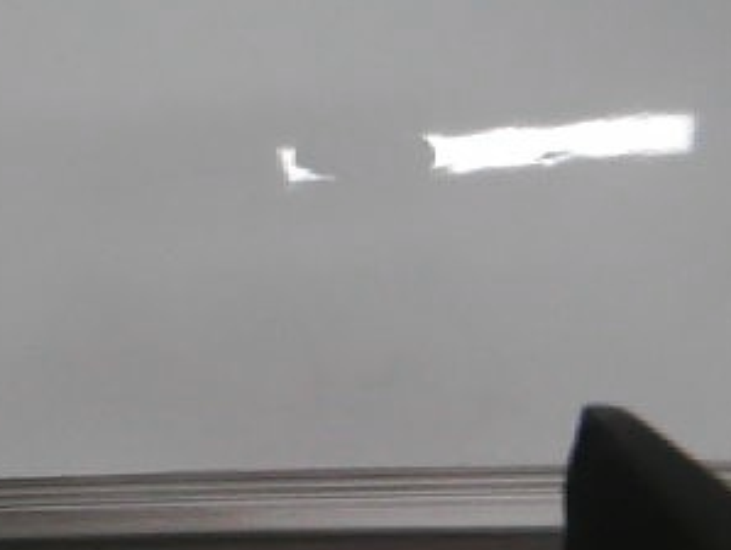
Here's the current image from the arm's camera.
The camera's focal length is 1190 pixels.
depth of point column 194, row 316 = 35 centimetres
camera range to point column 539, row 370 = 35 centimetres
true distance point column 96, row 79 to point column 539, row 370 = 15 centimetres
